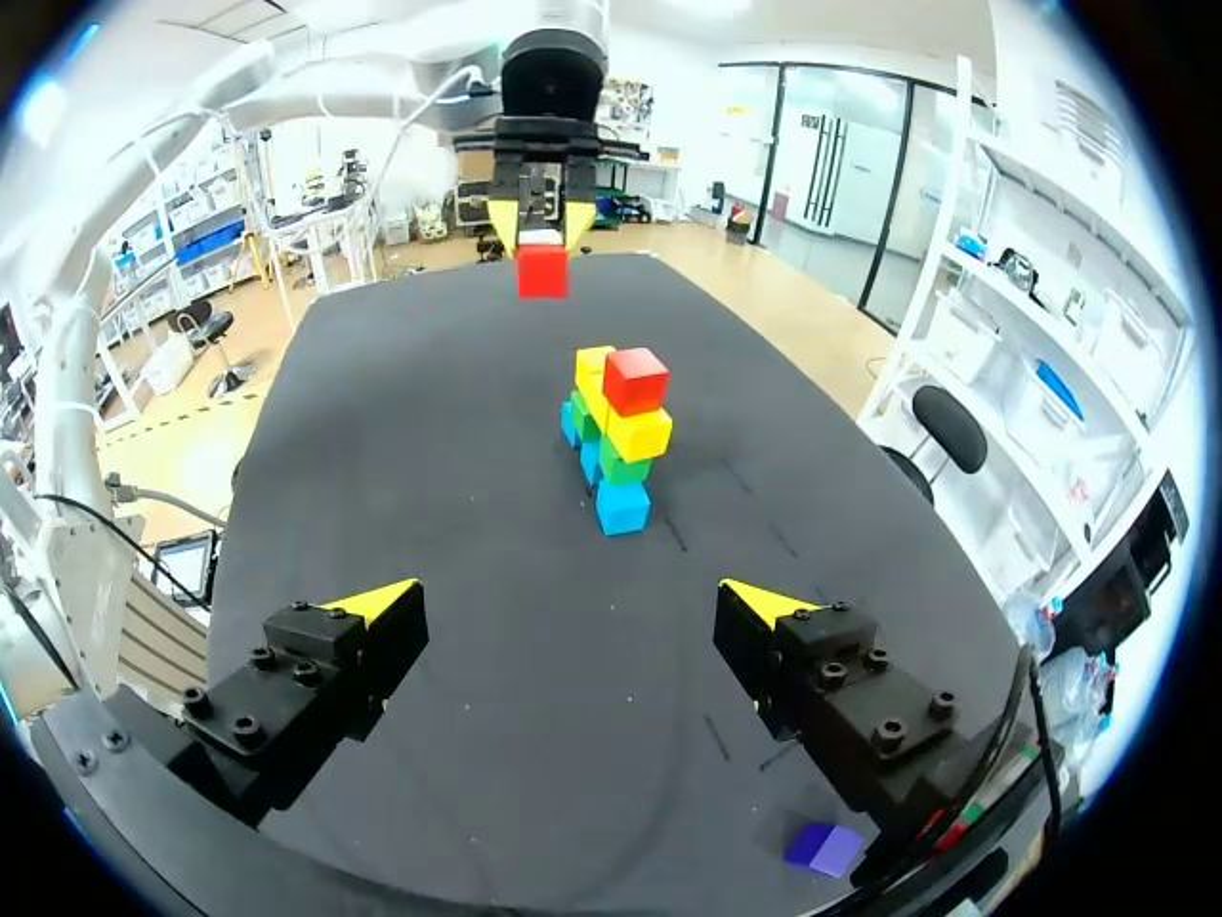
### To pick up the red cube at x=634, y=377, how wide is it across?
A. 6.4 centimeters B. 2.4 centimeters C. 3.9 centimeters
C

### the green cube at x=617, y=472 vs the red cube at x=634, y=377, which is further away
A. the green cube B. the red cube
A

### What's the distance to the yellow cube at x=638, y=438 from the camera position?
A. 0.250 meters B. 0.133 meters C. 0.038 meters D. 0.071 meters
A

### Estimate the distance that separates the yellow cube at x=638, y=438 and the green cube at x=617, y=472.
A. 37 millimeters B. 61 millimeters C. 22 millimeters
A

